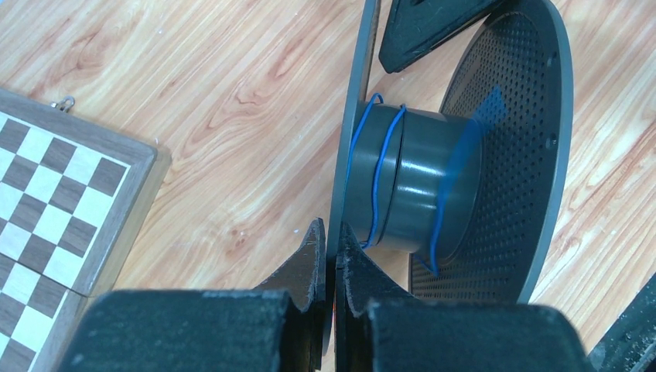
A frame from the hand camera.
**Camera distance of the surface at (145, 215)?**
The surface at (145, 215) sits about 32.2 centimetres away.

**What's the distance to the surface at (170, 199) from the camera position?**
It's roughly 32.5 centimetres from the lens.

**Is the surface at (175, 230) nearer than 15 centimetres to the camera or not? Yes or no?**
no

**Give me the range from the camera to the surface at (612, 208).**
26.9 centimetres.

